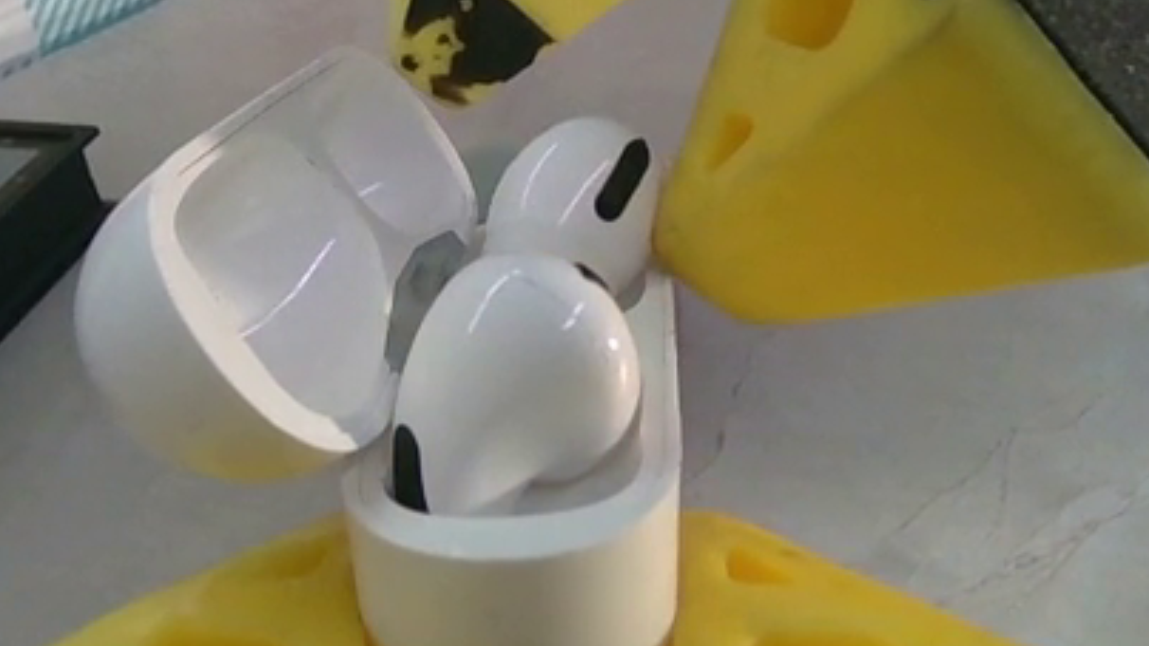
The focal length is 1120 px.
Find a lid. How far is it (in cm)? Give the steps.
Position in the image: (243, 271)
Endpoints: (191, 141), (382, 427)
Span in pixels = √((382 − 191)² + (427 − 141)²) = 344 px
True span ≈ 2.2 cm
Distance = focal length × true span / span in pixels = 1120 × 2.2 / 344 = 7.2 cm
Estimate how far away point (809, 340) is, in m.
0.39
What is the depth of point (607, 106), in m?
0.53
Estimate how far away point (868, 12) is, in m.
0.08
